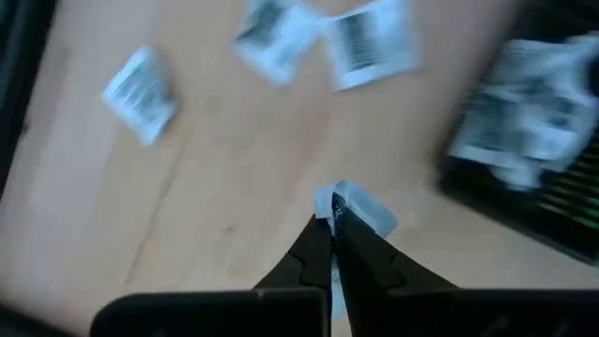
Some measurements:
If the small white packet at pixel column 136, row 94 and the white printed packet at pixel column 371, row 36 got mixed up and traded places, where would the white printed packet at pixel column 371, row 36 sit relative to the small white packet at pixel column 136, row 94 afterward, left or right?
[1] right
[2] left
[2]

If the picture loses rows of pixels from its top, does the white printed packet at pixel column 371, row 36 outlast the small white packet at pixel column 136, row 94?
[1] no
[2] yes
[1]

